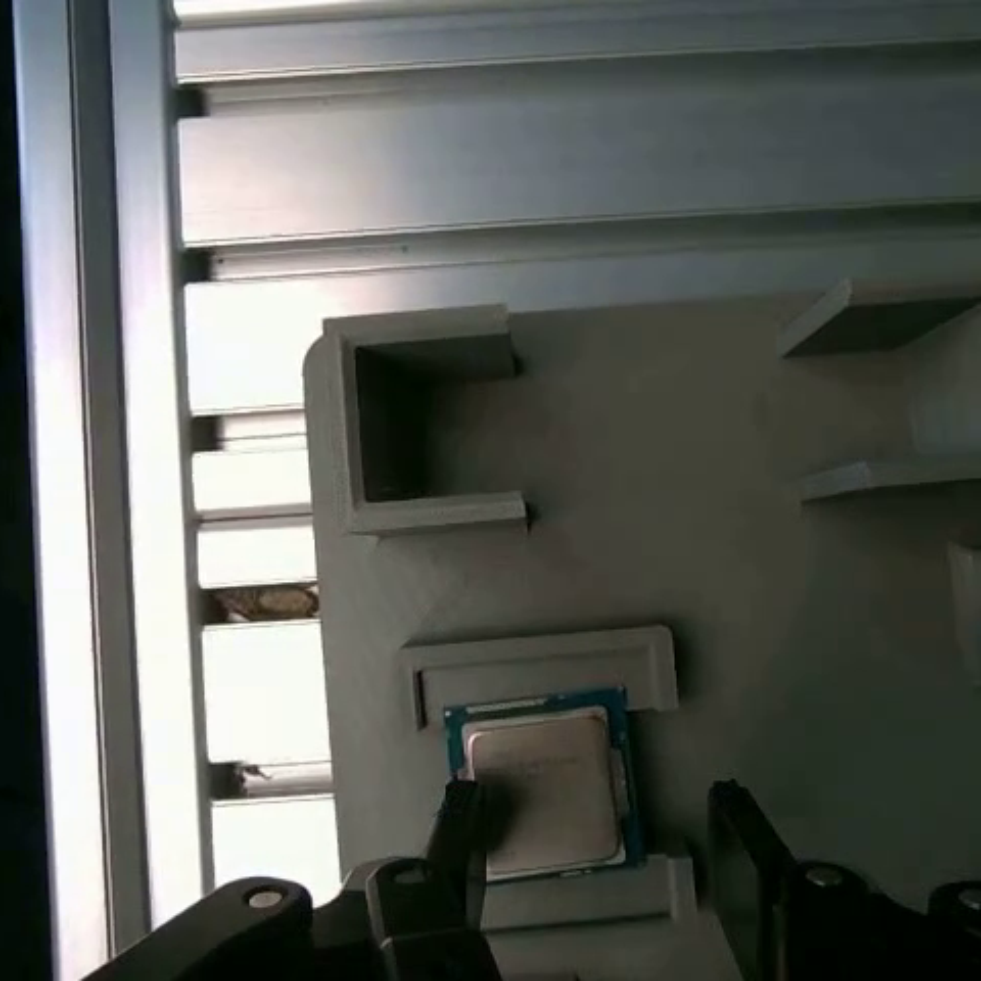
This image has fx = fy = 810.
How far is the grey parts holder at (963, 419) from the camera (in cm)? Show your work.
Real size ≈ 3.6 cm
Edge pixels: (898, 284), (923, 483)
Apparent size = √((923 − 898)² + (483 − 284)²) = 201 px
Distance from the camera = focal length × real size ÷ apparent size = 810 × 3.6 ÷ 201 = 14.5 cm
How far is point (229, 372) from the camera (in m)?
0.188
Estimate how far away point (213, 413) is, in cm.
18.7
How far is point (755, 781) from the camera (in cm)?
17.8
